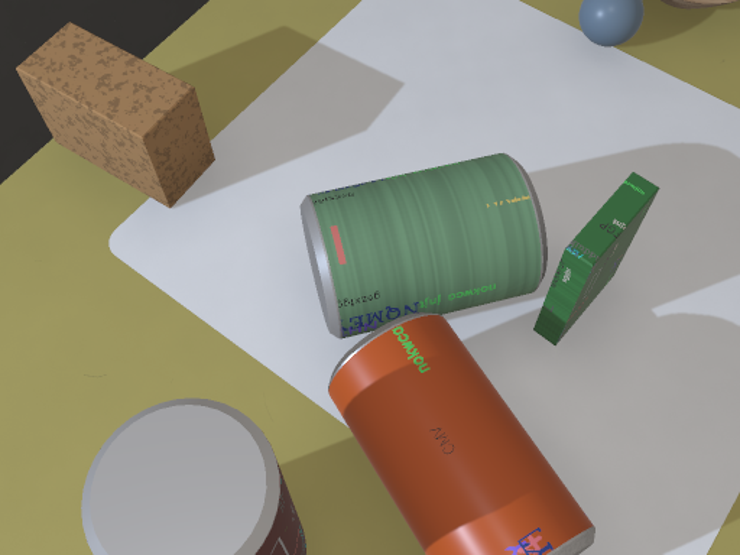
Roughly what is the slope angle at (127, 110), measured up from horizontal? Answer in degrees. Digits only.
0
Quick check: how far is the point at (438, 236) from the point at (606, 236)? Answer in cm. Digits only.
7.5
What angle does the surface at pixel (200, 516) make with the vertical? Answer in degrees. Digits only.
90
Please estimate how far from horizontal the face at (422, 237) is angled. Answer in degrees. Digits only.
25
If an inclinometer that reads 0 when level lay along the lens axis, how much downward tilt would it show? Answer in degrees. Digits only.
61
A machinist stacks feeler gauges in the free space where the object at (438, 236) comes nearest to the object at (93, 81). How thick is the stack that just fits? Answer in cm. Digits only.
8.3
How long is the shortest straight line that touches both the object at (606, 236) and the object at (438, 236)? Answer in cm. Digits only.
0.7
